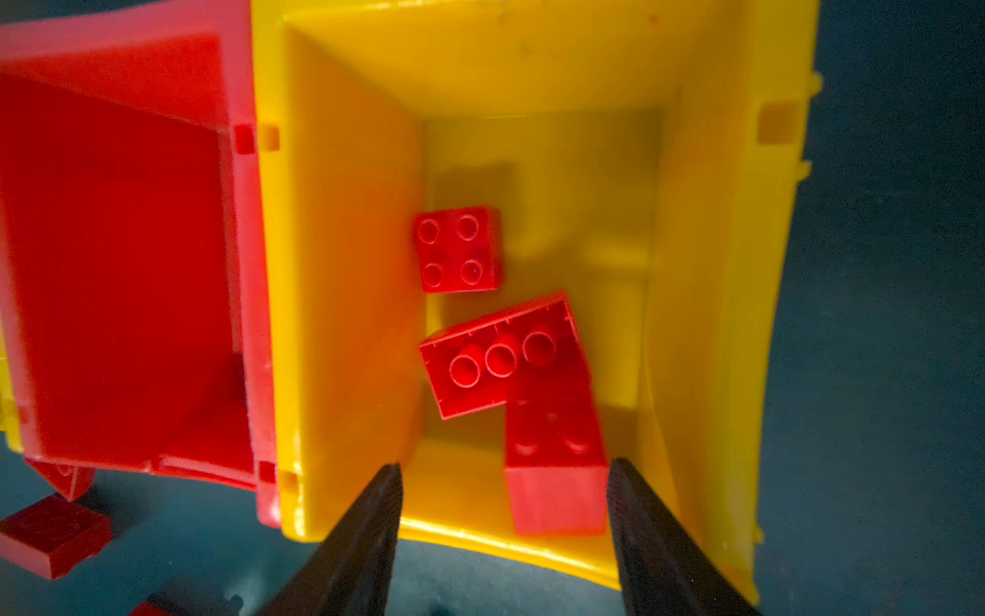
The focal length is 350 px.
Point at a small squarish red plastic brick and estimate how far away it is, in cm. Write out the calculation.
Pixel: (456, 236)
Endpoints: (417, 252), (501, 247)
Apparent size = sqrt((501 - 417)^2 + (252 - 247)^2) = 84 px
Real size ≈ 3.4 cm
Depth = focal length * real size / apparent size = 350 * 3.4 / 84 = 14.2 cm
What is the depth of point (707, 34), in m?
0.085
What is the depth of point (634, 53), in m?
0.095
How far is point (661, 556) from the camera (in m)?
0.068
